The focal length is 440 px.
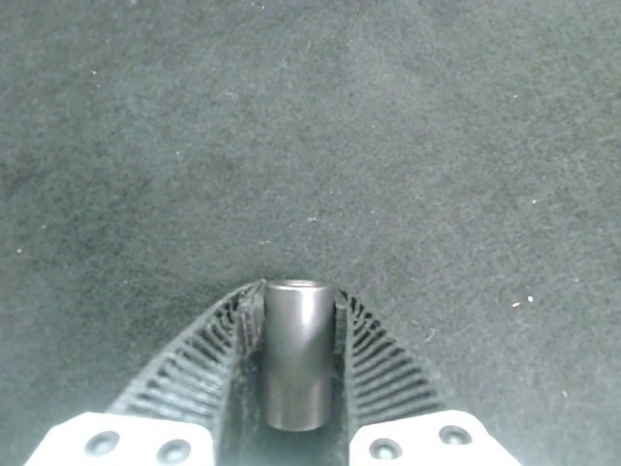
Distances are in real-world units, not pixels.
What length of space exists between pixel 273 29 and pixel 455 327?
0.111 metres

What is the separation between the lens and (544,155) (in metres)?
0.130

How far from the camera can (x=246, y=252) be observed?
13.3 centimetres

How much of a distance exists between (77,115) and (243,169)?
62 mm

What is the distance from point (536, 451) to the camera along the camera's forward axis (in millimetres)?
115

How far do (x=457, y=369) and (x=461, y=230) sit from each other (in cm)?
3.9

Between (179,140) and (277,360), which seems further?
(179,140)

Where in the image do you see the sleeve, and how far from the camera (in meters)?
[298,360], 0.109 meters

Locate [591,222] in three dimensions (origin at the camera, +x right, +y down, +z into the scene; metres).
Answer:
(0.081, -0.001, 0.125)

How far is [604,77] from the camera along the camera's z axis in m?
0.132

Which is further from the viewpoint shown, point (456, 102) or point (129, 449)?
point (456, 102)

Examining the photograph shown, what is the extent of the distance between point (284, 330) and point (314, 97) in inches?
2.94

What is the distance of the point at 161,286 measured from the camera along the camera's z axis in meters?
0.134

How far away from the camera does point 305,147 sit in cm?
13.8

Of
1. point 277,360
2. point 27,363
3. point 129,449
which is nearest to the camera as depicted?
point 129,449

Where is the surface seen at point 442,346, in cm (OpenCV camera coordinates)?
(3.8, 3.3, 12.3)

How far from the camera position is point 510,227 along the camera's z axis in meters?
0.127

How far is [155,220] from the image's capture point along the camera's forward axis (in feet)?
0.455
